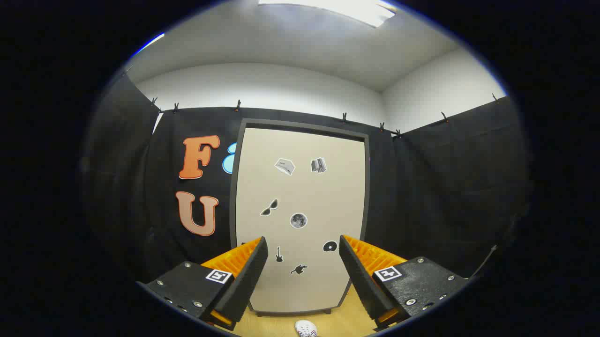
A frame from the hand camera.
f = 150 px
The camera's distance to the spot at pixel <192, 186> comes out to 27.1 inches.
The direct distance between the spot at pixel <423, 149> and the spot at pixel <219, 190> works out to 53.1 inches.
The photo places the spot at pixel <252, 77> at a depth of 55.5 inches.
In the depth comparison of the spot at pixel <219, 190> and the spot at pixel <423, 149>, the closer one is the spot at pixel <219, 190>.
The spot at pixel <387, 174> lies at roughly 43.3 inches from the camera.
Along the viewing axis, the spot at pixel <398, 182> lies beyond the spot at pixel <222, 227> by 14.4 inches.
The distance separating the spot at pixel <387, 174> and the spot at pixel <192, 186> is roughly 53.2 inches.
